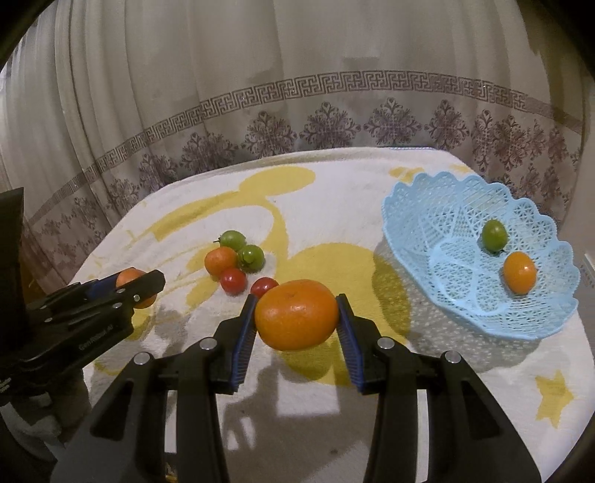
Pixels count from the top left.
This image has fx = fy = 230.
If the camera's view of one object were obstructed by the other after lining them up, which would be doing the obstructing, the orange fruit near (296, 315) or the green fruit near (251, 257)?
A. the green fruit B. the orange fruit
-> B
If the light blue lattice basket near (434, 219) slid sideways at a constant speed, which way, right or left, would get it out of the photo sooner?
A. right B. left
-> A
